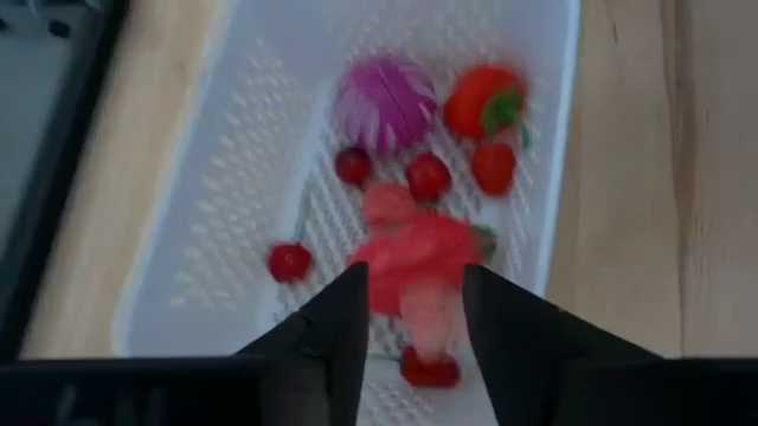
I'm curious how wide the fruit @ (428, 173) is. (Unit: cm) 2.2cm
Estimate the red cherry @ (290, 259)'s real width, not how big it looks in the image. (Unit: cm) 2.4cm
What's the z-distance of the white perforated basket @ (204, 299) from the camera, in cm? 19.8cm
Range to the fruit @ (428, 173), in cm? 20.1cm
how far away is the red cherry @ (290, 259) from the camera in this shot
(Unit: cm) 21.3cm
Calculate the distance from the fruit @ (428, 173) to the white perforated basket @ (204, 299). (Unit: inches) 5.3in
